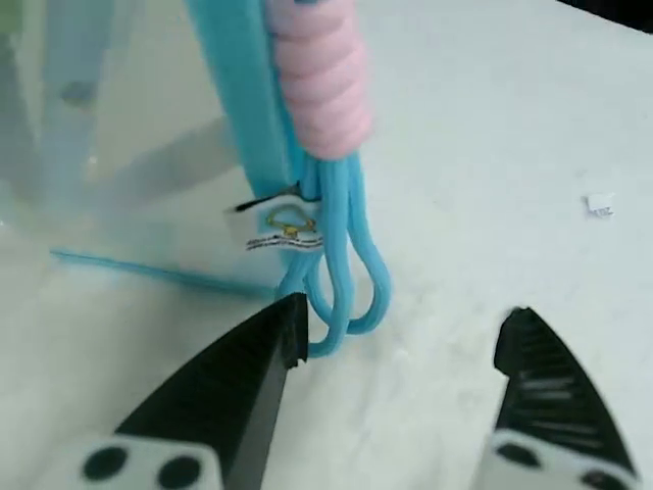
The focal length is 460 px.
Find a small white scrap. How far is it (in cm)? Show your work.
Position in the image: (600, 203)
Opposite edges: (585, 205), (612, 205)
Apparent size = 612 − 585 = 27 px
True size ≈ 1.4 cm
Distance from the camera = focal length × true size / apparent size = 460 × 1.4 / 27 = 23.9 cm
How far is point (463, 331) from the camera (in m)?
0.199
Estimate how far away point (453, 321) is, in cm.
20.1
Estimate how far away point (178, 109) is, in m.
0.259
